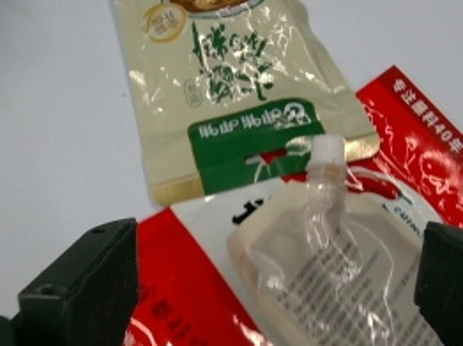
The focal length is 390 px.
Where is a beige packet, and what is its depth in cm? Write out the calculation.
Position in the image: (239, 85)
Edge pixels: (136, 103), (328, 55)
Size in the image = sqrt((328 - 136)^2 + (103 - 55)^2) = 198 px
Actual size ≈ 12.4 cm
Depth = focal length * actual size / size in the image = 390 * 12.4 / 198 = 24.4 cm
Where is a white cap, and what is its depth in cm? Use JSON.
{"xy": [327, 145], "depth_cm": 19.1}
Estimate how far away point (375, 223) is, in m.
0.202
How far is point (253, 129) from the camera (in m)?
0.215
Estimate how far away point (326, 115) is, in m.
0.219
